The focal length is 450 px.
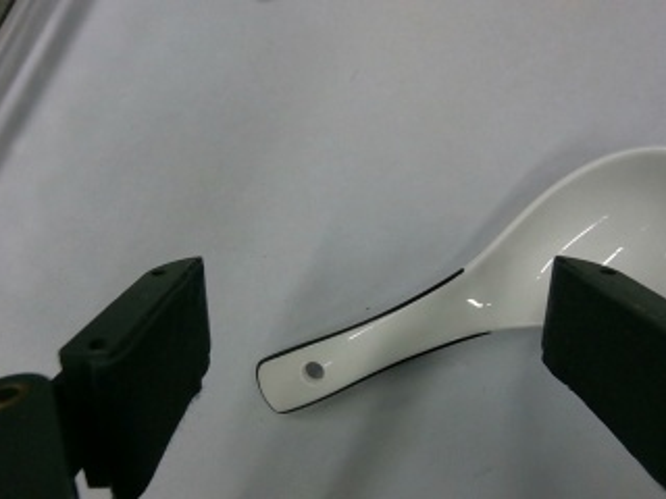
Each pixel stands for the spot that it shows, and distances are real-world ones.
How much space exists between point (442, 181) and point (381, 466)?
0.087 meters

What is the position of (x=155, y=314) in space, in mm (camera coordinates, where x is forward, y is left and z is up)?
(75, 30, -11)

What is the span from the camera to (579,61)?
0.133m

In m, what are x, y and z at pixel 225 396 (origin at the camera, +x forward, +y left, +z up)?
(0.139, 0.033, -0.045)

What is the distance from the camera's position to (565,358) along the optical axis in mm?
91

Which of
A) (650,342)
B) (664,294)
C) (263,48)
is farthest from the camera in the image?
(263,48)

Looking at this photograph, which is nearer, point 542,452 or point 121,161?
point 542,452

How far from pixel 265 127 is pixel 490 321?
0.089 m

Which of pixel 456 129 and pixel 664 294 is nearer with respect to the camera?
pixel 664 294

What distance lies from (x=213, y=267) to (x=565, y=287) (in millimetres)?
100

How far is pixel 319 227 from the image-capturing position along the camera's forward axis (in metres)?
0.139

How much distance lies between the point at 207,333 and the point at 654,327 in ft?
0.270

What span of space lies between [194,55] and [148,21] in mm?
21

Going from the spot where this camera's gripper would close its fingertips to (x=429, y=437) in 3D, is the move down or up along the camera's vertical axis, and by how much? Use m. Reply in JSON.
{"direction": "down", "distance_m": 0.048}

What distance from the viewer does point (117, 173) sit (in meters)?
0.149

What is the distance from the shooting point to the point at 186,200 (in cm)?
14.5

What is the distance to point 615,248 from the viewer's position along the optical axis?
0.341 ft

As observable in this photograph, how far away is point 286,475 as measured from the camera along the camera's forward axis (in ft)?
0.445

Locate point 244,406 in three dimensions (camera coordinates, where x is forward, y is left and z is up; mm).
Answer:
(139, 27, -48)

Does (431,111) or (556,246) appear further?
(431,111)

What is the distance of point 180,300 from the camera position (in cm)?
8.4

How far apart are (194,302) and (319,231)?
56 mm

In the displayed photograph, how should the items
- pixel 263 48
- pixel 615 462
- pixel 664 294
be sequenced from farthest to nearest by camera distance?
pixel 263 48, pixel 615 462, pixel 664 294

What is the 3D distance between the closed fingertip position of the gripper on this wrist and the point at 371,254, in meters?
0.024

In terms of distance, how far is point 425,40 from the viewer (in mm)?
139

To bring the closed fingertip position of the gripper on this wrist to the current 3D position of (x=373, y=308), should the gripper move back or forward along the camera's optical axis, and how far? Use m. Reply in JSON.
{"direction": "forward", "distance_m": 0.022}

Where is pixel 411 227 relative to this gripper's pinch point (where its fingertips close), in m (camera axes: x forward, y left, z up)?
(0.023, -0.012, 0.014)
